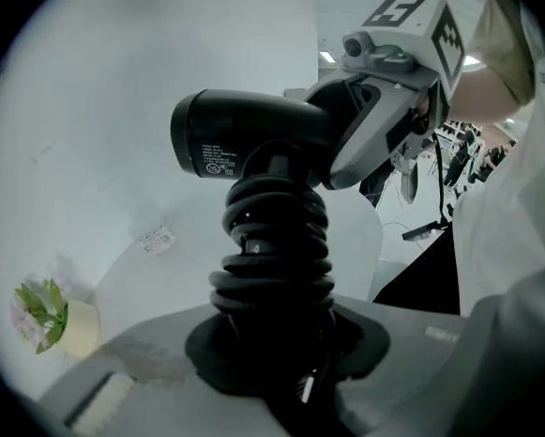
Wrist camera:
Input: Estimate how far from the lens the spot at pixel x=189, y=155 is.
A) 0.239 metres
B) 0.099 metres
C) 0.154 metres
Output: B) 0.099 metres
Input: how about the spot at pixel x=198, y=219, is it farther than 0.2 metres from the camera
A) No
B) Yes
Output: B) Yes
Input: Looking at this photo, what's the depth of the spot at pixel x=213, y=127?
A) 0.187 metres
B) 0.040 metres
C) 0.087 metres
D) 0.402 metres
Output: C) 0.087 metres
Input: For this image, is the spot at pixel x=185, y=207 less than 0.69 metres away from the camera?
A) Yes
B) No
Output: A) Yes
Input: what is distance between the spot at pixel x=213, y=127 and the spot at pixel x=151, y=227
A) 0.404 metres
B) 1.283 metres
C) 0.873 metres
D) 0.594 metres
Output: A) 0.404 metres
